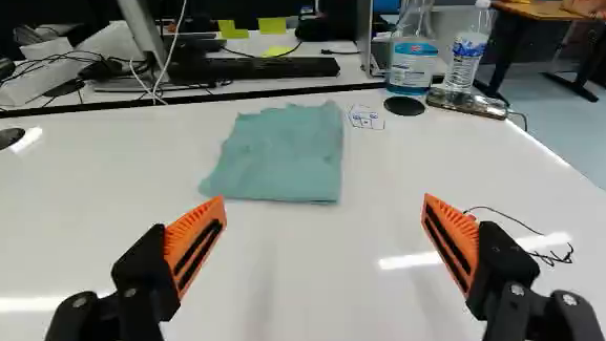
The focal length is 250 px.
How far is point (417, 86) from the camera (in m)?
0.594
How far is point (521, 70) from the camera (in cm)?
247.0
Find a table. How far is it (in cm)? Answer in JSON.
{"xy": [316, 305], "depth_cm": 24.4}
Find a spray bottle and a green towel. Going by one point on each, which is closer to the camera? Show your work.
Spray bottle: at (412, 43), depth ~ 54.3 cm
Green towel: at (281, 156), depth ~ 41.1 cm
Depths: 41.1 < 54.3
Answer: green towel
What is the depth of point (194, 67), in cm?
65.6
